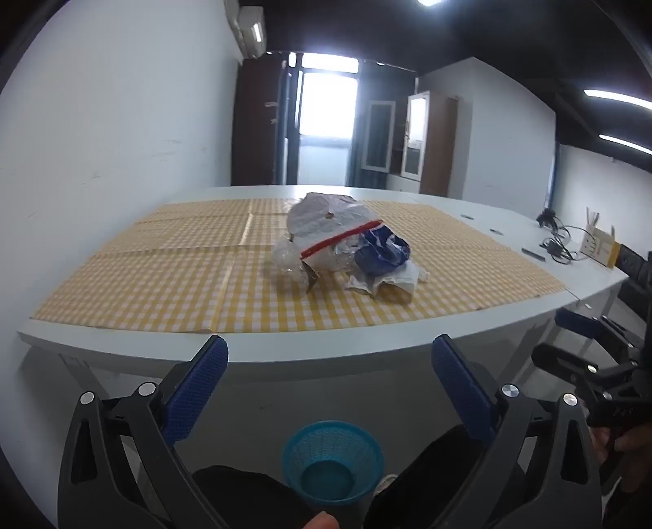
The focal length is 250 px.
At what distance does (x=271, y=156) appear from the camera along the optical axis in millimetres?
2358

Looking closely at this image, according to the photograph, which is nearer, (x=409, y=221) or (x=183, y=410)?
(x=183, y=410)

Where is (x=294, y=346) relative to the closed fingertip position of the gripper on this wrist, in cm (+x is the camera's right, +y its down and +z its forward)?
(-3.9, 5.0, 13.2)

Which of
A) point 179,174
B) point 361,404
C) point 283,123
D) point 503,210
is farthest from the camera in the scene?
point 283,123

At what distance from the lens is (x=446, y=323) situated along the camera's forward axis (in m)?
0.313

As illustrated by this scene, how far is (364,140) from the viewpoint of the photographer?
3.263 metres

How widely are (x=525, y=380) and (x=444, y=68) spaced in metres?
3.515

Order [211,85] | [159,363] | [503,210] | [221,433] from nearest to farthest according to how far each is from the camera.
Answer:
[159,363] < [221,433] < [211,85] < [503,210]

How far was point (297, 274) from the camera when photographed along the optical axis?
395 millimetres

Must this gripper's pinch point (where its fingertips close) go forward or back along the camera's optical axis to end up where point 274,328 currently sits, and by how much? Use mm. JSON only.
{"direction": "forward", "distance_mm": 155}

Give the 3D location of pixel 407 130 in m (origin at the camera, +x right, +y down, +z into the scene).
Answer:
(0.979, -1.765, 2.707)

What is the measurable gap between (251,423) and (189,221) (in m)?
0.786

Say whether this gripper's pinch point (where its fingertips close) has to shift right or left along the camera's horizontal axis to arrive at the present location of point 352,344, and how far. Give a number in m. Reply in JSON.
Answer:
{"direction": "right", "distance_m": 0.026}

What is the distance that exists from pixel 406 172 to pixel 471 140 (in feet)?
3.082

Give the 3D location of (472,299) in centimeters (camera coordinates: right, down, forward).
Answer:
(24.4, 5.1, 37.5)

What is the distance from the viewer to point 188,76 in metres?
0.881

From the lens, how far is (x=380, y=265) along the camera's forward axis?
1.248 feet

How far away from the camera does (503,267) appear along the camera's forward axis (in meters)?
0.517

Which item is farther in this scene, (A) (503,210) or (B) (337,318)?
(A) (503,210)

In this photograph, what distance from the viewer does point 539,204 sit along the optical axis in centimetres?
255.0

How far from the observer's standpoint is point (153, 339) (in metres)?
0.237

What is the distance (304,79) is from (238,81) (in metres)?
1.524

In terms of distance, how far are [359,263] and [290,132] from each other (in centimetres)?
352.7

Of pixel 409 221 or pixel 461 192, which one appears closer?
pixel 409 221

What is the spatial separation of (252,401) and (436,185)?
274.5 cm

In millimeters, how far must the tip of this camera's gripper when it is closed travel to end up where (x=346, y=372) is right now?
158

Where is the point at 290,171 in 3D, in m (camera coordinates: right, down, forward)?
(-0.588, -1.469, 3.505)
